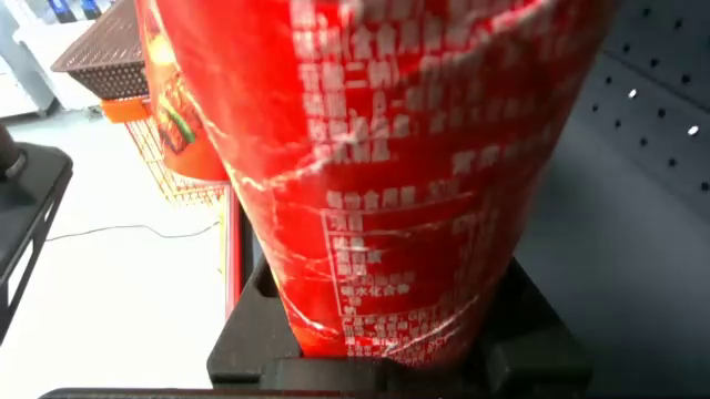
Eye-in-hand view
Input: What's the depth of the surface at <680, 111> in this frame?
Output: Around 262 millimetres.
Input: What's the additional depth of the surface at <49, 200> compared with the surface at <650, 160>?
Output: Around 134 millimetres deeper.
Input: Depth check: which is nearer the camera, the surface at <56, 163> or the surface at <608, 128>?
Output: It's the surface at <608, 128>.
